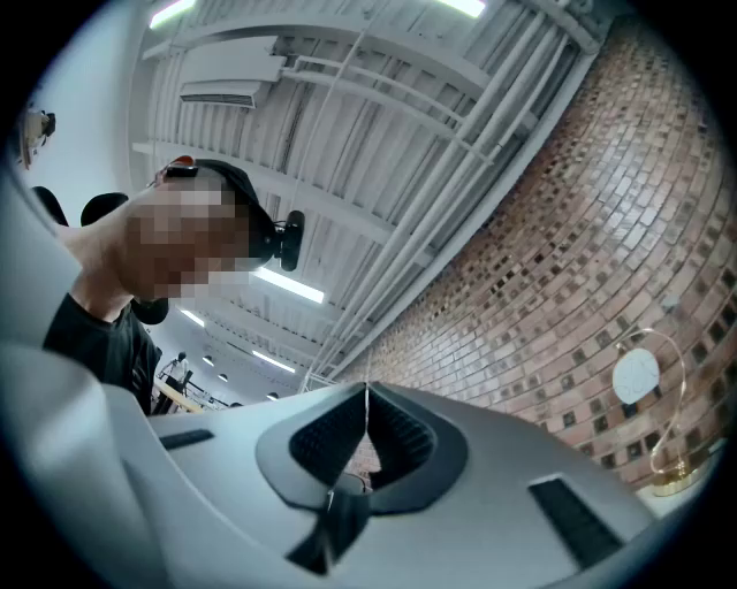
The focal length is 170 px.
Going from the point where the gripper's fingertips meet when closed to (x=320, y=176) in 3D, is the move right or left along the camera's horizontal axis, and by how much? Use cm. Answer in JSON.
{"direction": "left", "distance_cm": 51.1}

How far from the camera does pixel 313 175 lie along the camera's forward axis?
164.1cm

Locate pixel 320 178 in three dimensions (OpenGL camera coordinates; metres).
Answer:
(-0.522, 1.238, -1.665)

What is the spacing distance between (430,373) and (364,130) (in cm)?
215.1

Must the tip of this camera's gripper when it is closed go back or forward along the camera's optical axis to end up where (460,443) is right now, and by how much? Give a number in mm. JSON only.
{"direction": "back", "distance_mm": 62}

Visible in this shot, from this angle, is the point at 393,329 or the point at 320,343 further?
the point at 320,343

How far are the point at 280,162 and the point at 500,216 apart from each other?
2225mm

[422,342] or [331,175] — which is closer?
[422,342]

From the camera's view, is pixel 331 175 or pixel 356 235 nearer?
pixel 331 175

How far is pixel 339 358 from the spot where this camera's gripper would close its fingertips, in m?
3.969

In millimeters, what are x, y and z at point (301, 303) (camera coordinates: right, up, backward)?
(-1104, -187, -2732)

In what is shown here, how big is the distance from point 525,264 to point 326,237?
6.680 ft

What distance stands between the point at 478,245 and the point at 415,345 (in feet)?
3.074

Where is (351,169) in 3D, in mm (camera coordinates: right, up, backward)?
(-172, 1270, -1576)

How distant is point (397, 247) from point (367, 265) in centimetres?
63.4

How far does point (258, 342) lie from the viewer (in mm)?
4198

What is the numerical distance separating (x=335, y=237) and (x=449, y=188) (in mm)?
1417

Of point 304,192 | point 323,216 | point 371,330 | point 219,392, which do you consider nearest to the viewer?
point 304,192

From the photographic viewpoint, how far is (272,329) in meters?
3.612

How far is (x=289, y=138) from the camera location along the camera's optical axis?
4.584ft

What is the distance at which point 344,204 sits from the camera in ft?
5.734

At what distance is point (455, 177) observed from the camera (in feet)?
3.626

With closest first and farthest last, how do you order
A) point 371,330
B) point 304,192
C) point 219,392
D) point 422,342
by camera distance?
point 422,342, point 304,192, point 371,330, point 219,392

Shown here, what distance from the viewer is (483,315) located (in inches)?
34.26

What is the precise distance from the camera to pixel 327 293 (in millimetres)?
2764

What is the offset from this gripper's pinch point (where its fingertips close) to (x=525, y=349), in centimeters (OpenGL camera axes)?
(66.6, -18.8, -45.1)

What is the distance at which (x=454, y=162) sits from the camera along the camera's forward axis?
111.3 centimetres
